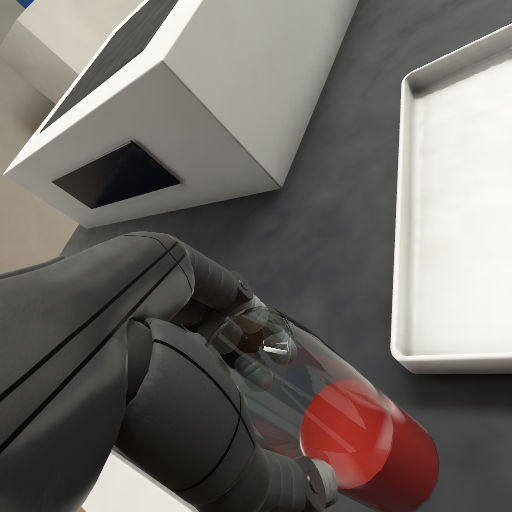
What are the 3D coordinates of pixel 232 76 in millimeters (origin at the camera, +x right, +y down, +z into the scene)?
(-24, -181, 401)

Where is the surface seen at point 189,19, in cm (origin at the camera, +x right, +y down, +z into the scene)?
(-6.1, -21.8, 36.7)

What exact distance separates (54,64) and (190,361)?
286.7 cm

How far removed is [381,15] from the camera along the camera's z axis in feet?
1.701

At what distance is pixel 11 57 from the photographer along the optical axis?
2.491m

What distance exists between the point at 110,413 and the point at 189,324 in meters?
0.091

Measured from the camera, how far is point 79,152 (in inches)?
21.56

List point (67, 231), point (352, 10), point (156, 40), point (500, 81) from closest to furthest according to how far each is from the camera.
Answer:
1. point (500, 81)
2. point (156, 40)
3. point (352, 10)
4. point (67, 231)

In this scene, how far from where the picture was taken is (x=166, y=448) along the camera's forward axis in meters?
0.074

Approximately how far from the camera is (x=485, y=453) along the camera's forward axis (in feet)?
0.663

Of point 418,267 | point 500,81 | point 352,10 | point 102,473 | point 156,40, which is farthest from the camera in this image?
point 352,10

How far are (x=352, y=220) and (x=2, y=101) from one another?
3.435m

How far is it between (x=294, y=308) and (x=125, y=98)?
273 mm

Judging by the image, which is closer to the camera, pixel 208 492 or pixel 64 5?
pixel 208 492

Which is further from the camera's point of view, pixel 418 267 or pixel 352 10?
pixel 352 10

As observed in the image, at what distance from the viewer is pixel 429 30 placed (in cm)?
43.2

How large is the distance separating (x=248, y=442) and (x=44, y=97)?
3.722 m

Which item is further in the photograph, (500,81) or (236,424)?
(500,81)

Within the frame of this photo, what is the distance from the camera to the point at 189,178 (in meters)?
0.502

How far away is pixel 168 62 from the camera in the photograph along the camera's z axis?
1.144ft

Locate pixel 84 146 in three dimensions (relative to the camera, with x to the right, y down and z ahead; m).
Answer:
(-0.227, -0.145, 0.528)

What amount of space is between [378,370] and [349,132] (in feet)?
0.868

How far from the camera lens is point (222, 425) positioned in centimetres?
7.9
